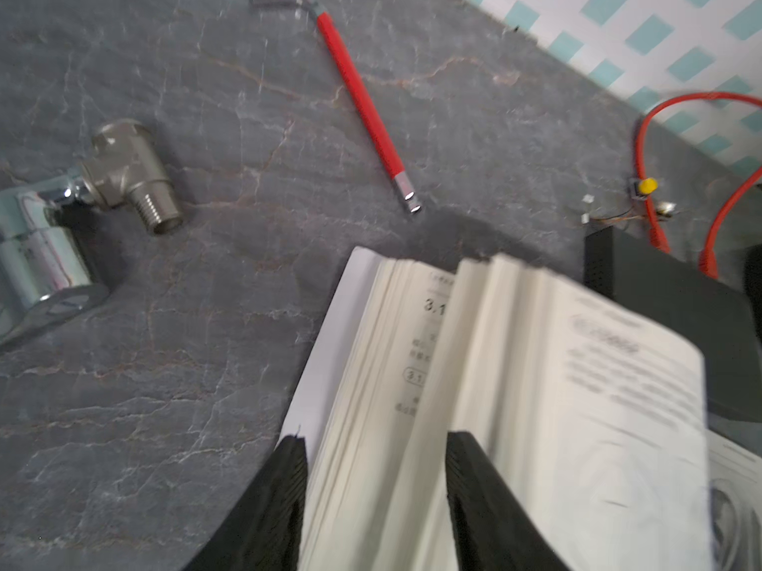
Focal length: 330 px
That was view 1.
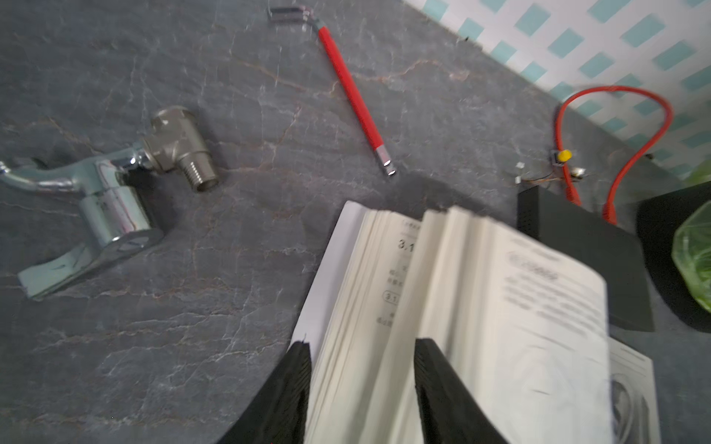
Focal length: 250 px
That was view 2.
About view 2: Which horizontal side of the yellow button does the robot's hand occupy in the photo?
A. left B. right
A. left
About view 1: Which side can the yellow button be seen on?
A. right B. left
A. right
